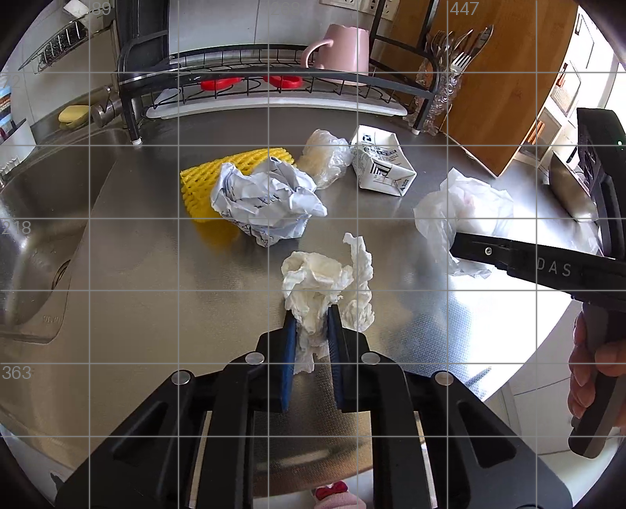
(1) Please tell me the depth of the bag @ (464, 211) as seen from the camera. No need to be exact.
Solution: It's about 134 millimetres away.
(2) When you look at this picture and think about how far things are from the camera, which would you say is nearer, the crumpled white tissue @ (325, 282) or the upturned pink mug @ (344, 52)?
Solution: The crumpled white tissue sits closer.
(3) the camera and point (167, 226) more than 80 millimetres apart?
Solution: Yes.
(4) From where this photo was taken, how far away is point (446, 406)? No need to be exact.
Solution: Close to 51 millimetres.
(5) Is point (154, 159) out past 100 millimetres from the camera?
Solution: Yes.
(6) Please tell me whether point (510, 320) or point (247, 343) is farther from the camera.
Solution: Point (510, 320) is the more distant one.
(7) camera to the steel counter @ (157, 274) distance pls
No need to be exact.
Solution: Estimated at 137 millimetres.
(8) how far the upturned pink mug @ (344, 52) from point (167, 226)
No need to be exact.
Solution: ~328 millimetres
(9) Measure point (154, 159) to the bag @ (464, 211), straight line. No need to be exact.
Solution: Around 288 millimetres.
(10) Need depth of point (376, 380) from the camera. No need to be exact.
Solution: That's 66 millimetres.
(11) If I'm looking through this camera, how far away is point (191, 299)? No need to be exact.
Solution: The camera is 132 millimetres from point (191, 299).
